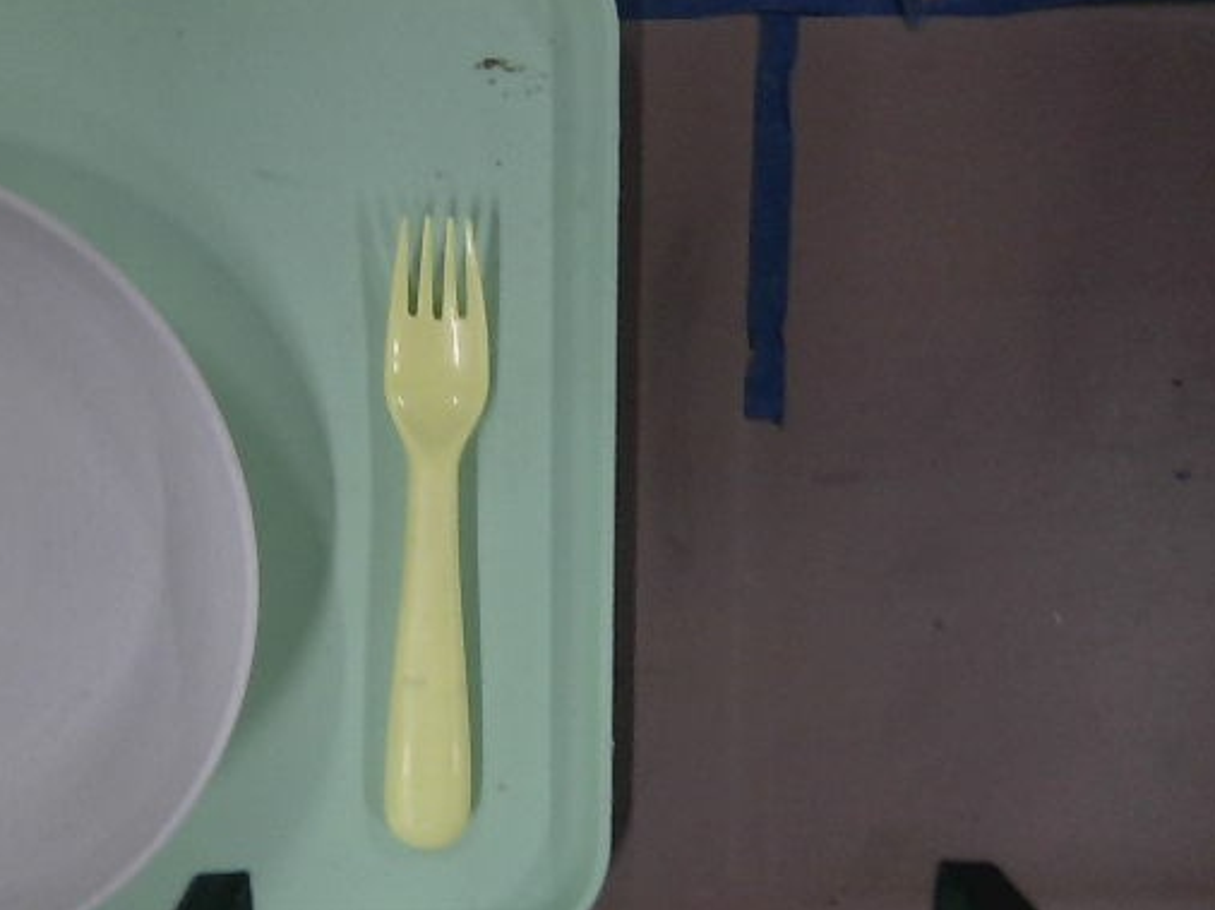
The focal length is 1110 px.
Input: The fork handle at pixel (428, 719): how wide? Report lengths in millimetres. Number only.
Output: 18
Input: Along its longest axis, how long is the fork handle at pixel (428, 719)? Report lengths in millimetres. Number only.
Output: 102
